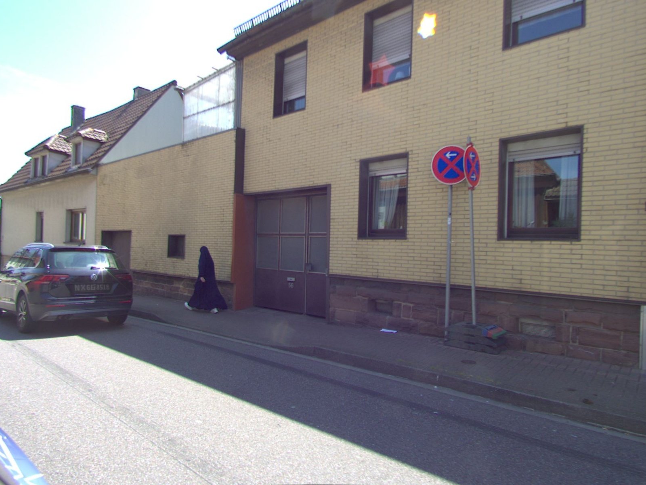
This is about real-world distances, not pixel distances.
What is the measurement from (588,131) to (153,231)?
36.6ft

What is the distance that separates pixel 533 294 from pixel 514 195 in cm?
144

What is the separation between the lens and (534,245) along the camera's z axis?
18.3 ft

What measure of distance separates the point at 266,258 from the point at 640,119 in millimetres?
7602

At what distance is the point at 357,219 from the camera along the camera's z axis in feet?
24.9

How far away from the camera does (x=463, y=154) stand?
6134 mm

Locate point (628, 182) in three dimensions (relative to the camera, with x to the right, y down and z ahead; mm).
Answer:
(3713, -701, 4919)

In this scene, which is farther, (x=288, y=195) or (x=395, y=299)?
(x=288, y=195)

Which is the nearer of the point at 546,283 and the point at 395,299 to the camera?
the point at 546,283

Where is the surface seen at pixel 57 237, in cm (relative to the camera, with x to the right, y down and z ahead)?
(-1158, -22, 1752)

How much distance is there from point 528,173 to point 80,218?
16.8 metres

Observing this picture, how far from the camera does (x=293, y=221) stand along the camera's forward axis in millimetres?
9322

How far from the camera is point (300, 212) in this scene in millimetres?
9165

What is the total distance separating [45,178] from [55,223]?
212cm

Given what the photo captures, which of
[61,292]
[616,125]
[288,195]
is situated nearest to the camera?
[616,125]

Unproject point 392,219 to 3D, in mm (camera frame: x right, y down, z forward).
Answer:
(1353, -432, 7829)

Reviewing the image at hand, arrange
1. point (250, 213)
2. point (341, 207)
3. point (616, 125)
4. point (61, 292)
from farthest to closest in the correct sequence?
1. point (250, 213)
2. point (341, 207)
3. point (61, 292)
4. point (616, 125)

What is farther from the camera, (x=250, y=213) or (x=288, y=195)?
(x=250, y=213)

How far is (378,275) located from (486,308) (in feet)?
6.27

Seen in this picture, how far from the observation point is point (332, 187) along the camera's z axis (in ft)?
26.2

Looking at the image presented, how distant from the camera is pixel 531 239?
221 inches

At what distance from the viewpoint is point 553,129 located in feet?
18.0

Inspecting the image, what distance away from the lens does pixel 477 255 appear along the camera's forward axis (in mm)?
6009
